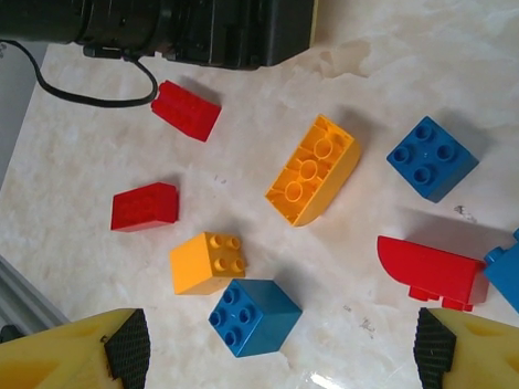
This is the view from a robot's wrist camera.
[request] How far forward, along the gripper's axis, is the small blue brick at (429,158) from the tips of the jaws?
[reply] 13.1 centimeters
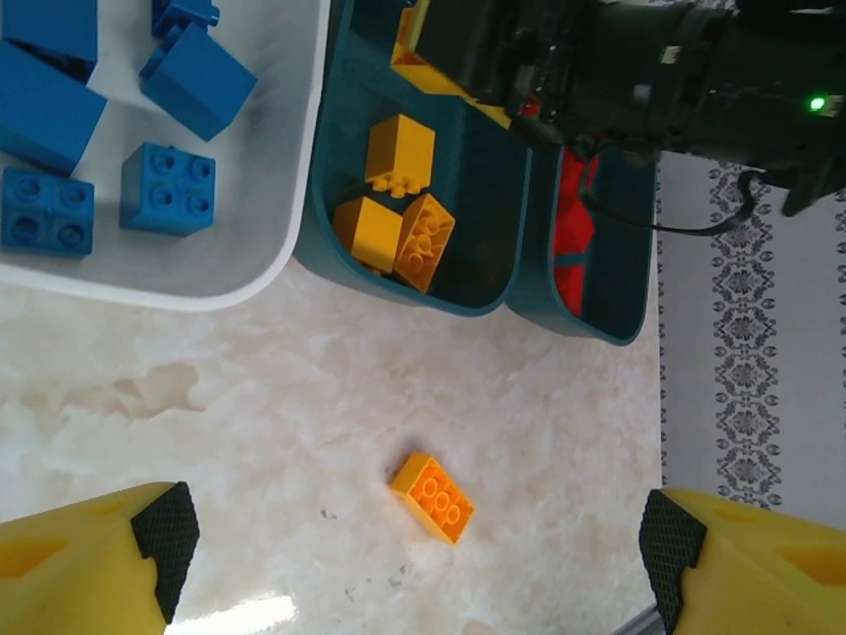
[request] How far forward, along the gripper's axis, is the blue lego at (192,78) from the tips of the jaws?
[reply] 20.0 centimeters
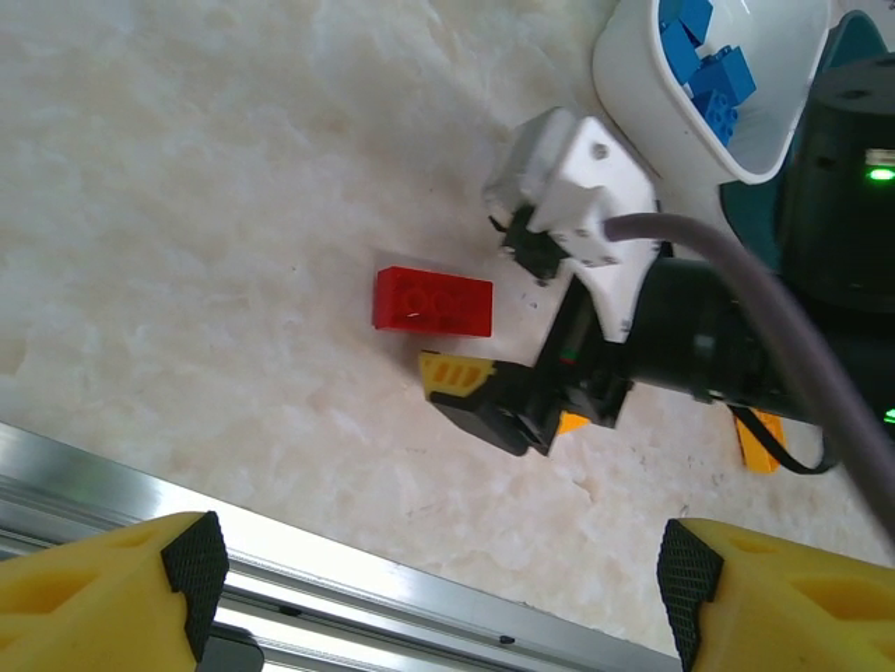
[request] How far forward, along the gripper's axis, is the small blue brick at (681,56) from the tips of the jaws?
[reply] 38.0 centimeters
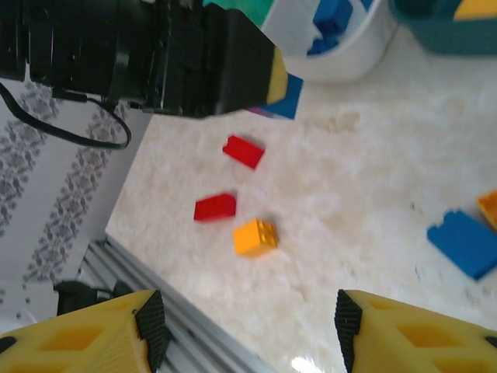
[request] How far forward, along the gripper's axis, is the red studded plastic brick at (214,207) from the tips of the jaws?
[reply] 29.9 centimeters
